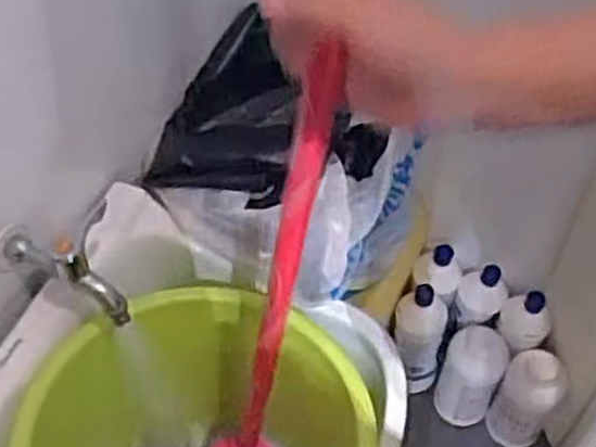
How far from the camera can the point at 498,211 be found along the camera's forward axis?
122.5 cm

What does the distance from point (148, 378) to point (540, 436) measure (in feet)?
2.366

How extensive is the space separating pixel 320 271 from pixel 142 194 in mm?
200

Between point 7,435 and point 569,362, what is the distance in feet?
2.537

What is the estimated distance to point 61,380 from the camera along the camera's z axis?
809 millimetres

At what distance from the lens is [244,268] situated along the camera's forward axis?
0.899 meters

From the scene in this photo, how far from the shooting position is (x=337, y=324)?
2.920 feet

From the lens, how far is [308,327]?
2.713 ft

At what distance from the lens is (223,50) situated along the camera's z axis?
1006mm

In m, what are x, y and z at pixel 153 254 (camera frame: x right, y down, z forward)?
(-0.146, 0.033, 0.899)

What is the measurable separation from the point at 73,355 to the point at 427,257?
605 mm

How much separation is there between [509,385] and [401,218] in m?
0.411

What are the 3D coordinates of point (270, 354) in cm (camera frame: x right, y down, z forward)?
(-2.3, 11.3, 74.2)

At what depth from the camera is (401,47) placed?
1.516 feet

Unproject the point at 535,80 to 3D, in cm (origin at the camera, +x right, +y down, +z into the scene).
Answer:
(12.7, -7.5, 45.7)

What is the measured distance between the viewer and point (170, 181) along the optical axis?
895 millimetres

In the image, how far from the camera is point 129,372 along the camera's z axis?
2.847 ft
